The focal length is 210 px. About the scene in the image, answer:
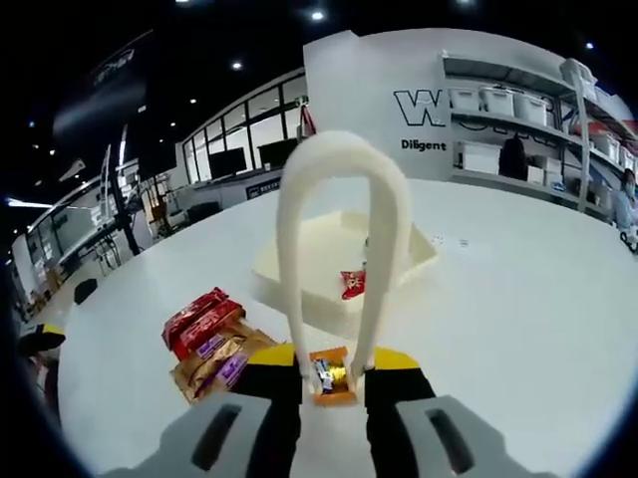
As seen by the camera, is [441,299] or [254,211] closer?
[441,299]

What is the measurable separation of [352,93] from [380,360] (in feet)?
8.83

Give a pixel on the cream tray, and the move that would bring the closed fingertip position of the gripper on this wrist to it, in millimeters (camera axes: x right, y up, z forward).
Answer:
(325, 255), offset (-19, 48, 156)

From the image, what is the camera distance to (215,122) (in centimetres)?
381.5

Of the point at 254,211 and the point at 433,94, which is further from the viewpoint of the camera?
the point at 433,94

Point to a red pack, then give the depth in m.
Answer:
(352, 285), 0.193 m

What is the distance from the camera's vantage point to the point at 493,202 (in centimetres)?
45.8

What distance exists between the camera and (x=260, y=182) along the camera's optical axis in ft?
6.59

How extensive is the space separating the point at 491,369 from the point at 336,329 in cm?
14.3

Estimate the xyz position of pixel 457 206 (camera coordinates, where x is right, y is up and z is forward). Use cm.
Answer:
(30.2, 10.5, 43.1)

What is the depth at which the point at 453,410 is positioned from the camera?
45 mm

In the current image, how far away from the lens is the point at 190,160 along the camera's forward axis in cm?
449.1

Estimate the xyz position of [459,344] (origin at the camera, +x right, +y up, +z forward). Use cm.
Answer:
(10.8, -7.9, 14.1)

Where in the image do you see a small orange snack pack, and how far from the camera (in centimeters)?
(331, 378), 9.6 centimeters

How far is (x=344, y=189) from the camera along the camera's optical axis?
70.0 cm

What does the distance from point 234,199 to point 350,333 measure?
2.21 meters

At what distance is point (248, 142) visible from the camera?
3.68 m

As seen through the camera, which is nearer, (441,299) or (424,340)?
(424,340)

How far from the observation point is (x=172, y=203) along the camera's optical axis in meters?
3.64

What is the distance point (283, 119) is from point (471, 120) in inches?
116.67
